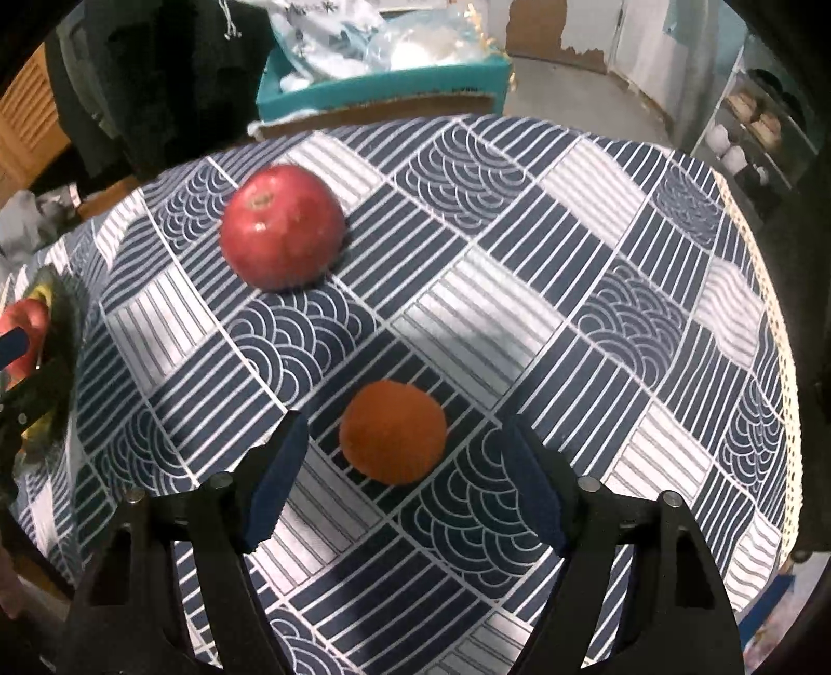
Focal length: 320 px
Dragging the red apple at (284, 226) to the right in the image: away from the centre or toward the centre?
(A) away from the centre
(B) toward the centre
B
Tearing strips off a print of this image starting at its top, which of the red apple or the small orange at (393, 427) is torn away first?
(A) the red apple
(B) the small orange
A
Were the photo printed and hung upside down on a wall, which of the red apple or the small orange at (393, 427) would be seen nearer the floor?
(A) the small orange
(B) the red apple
B
